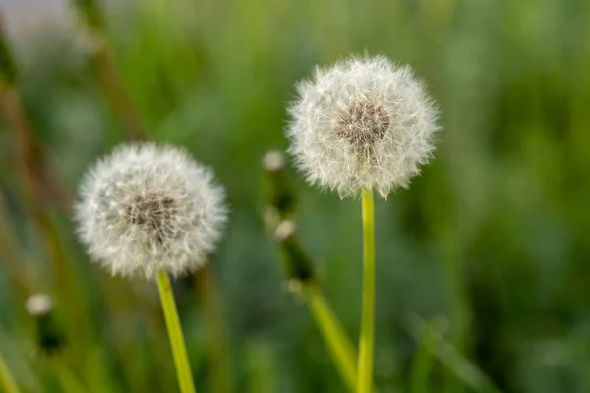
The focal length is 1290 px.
1. Guess how far the seed head center near (363, 124) is from the lens.
1: 38.1 cm
2: 174.1 cm
3: 81.4 cm
4: 372.1 cm
1
2. What's the minimum gripper opening that fits around the seed head center near (363, 124)? Report lengths in cm.
1.6 cm
